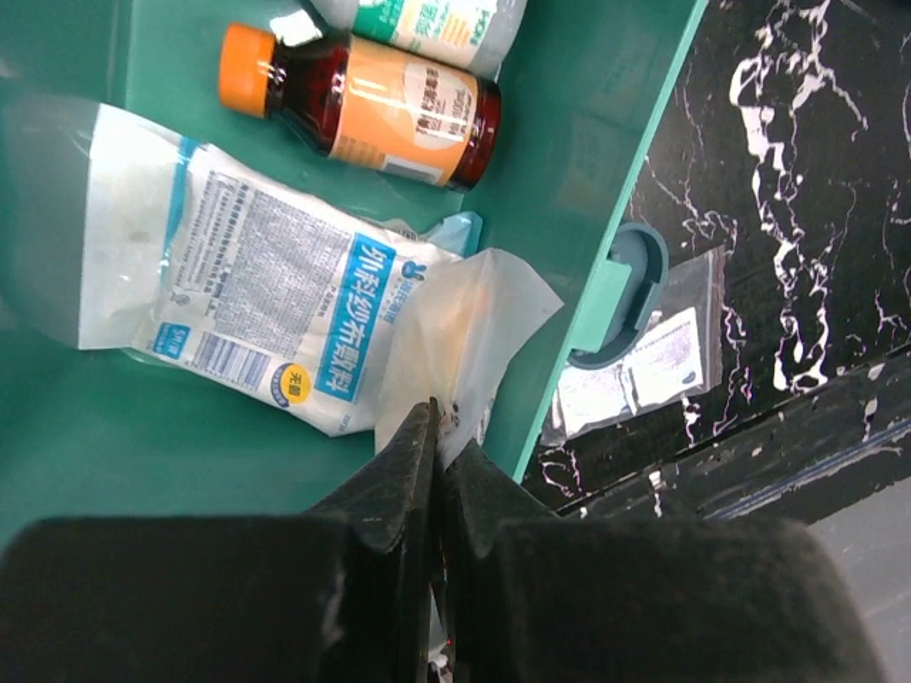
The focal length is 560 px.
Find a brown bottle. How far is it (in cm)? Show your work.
Position in the image: (380, 107)
Opposite edges: (221, 59), (493, 143)
Span in pixels = √((493 - 221)² + (143 - 59)²) = 285 px
Actual span ≈ 9.8 cm
Depth = focal length × actual span / span in pixels = 560 × 9.8 / 285 = 19.3 cm
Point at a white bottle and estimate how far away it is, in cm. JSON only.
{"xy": [466, 34], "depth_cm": 19.4}
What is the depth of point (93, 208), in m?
0.201
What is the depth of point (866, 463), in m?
0.406
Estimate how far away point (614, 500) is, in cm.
36.6
